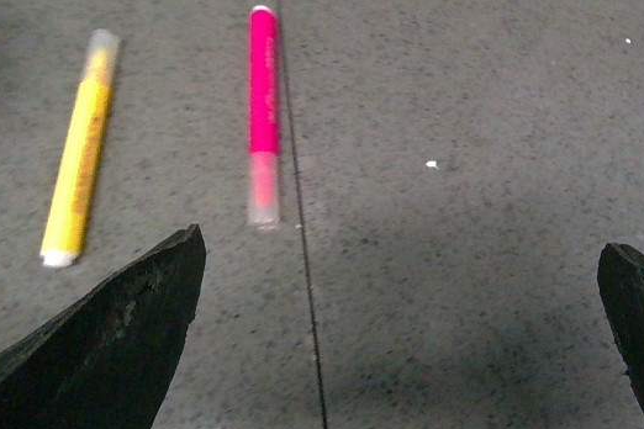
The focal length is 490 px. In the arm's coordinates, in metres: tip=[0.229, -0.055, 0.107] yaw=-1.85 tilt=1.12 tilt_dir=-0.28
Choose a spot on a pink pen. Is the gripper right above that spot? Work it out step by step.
Pink pen: at (262, 204)
Where the gripper would land: (370, 372)
Gap right in the picture ≈ -0.057 m
Gap up in the picture ≈ 0.076 m
Picture right, in the arm's axes = (cos(yaw), sin(yaw)) = (cos(-1.85), sin(-1.85)) = (-0.276, -0.961)
Picture up, in the arm's axes = (-sin(yaw), cos(yaw)) = (0.961, -0.276)
Move = gap right * picture right + gap up * picture up = -0.057 * (-0.276, -0.961) + 0.076 * (0.961, -0.276) = (0.089, 0.034) m
Target = tip + move = (0.229, -0.055) + (0.089, 0.034) = (0.318, -0.021) m
Distance to move = sqrt(0.089^2 + 0.034^2) = 0.095 m
Lined up (within 0.02 m)? 0.095 >= 0.02, so no
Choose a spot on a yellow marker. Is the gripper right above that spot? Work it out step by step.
Yellow marker: at (62, 244)
Where the gripper would land: (370, 372)
Gap right in the picture ≈ -0.146 m
Gap up in the picture ≈ 0.049 m
Picture right, in the arm's axes = (cos(yaw), sin(yaw)) = (cos(-1.85), sin(-1.85)) = (-0.276, -0.961)
Picture up, in the arm's axes = (-sin(yaw), cos(yaw)) = (0.961, -0.276)
Move = gap right * picture right + gap up * picture up = -0.146 * (-0.276, -0.961) + 0.049 * (0.961, -0.276) = (0.087, 0.127) m
Target = tip + move = (0.229, -0.055) + (0.087, 0.127) = (0.316, 0.072) m
Distance to move = sqrt(0.087^2 + 0.127^2) = 0.154 m
Lined up (within 0.02 m)? 0.154 >= 0.02, so no
